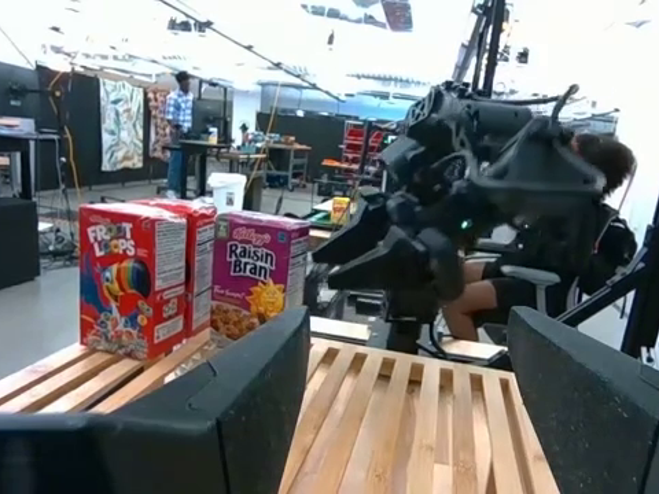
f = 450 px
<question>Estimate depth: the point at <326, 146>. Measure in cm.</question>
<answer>501.5 centimetres.</answer>
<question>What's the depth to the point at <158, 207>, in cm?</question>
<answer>39.3 centimetres.</answer>
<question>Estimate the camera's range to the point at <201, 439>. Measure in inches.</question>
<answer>2.1 inches.</answer>
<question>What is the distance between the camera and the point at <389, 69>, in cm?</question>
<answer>470.0 centimetres.</answer>
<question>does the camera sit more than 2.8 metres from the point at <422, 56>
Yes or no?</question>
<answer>Yes.</answer>
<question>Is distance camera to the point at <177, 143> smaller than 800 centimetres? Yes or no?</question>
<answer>Yes.</answer>
